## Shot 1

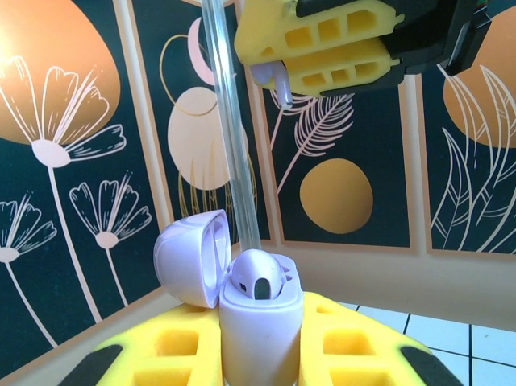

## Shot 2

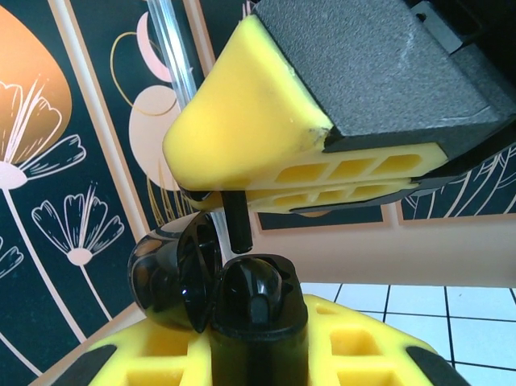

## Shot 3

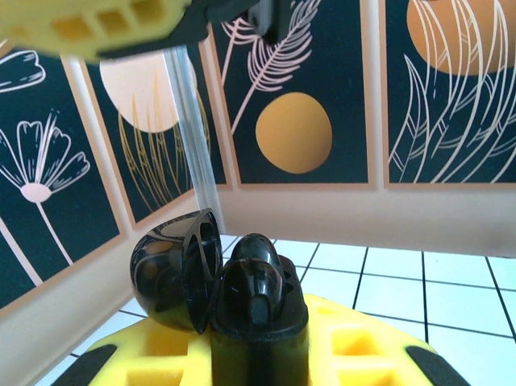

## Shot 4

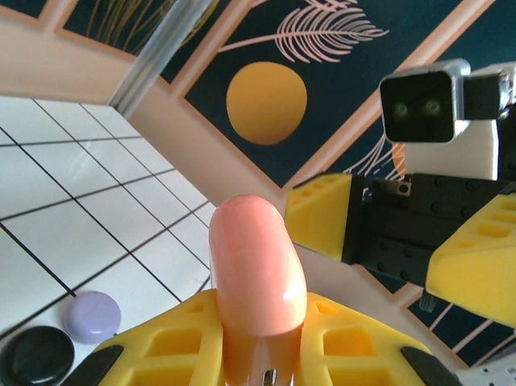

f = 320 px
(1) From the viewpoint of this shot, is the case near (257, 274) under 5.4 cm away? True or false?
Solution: false
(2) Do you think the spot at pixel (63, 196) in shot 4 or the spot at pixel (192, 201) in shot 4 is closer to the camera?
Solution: the spot at pixel (63, 196) in shot 4
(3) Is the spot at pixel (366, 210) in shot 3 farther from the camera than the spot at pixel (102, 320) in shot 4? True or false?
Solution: true
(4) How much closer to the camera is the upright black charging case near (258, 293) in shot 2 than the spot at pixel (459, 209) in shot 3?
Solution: 55.5 cm
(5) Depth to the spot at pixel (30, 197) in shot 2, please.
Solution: about 48.8 cm
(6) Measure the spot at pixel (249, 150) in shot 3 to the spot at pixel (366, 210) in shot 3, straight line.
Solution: about 30.3 cm
